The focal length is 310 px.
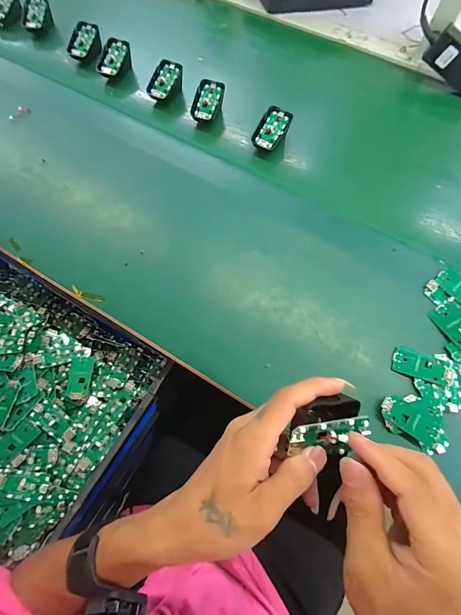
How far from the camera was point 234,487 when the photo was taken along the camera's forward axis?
199 millimetres

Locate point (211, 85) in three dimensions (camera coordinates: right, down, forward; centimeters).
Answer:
(-3.1, -37.0, 52.3)

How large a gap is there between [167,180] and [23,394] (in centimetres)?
36.3

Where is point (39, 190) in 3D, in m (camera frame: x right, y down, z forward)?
(-0.290, -0.177, 0.478)

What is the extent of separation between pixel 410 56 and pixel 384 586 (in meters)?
0.825

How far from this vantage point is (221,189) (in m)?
0.489

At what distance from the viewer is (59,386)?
45.7cm

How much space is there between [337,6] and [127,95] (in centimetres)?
50.0

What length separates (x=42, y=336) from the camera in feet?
1.577

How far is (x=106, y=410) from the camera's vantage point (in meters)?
0.451

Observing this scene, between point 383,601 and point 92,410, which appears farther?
point 92,410

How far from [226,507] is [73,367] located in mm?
353

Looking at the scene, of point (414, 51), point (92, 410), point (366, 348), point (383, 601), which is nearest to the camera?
point (383, 601)

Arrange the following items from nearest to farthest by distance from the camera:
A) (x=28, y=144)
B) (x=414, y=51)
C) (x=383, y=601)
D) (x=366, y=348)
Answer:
(x=383, y=601), (x=366, y=348), (x=28, y=144), (x=414, y=51)

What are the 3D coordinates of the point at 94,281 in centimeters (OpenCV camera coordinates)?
(-18.8, -3.6, 43.5)

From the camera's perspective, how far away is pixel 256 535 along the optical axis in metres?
0.196

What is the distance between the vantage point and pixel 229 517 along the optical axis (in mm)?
196

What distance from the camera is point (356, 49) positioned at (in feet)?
2.073

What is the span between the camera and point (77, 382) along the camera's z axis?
45.4cm

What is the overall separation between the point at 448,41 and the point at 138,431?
0.809 metres

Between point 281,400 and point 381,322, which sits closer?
point 281,400

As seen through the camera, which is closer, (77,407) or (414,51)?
(77,407)

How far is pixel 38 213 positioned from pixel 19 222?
0.088 ft
